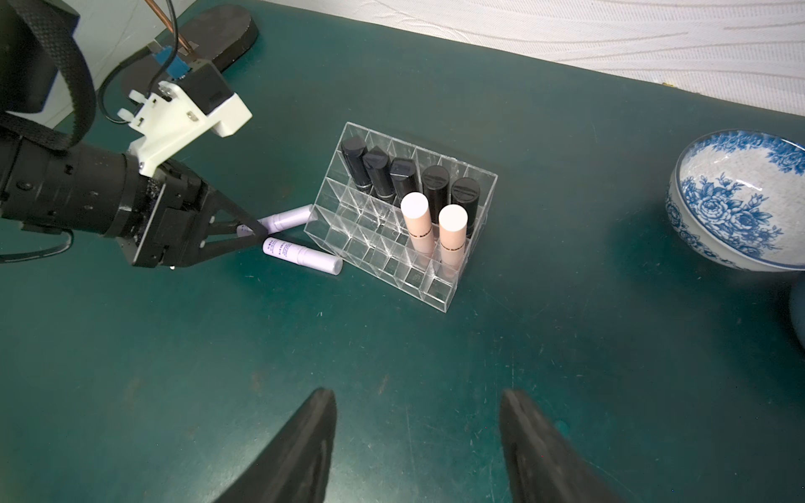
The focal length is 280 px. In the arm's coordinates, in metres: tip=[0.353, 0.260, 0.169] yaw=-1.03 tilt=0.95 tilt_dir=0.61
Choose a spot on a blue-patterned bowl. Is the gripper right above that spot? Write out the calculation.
Blue-patterned bowl: pixel (741, 200)
Spot straight below the gripper: (429, 406)
Error right in the picture ≈ 0.283 m
Error up in the picture ≈ 0.155 m
Picture right, in the arm's axes = (cos(yaw), sin(yaw)) = (cos(-1.03), sin(-1.03)) = (0.515, -0.857)
Picture up, in the arm's axes = (-sin(yaw), cos(yaw)) = (0.857, 0.515)
Move = error right × picture right + error up × picture up = 0.283 × (0.515, -0.857) + 0.155 × (0.857, 0.515) = (0.279, -0.163) m
Target = tip + move = (0.353, 0.260) + (0.279, -0.163) = (0.632, 0.097) m
Length of the move = √(0.279² + (-0.163)²) = 0.323 m
Lined up (within 0.02 m)? 0.323 ≥ 0.02, so no
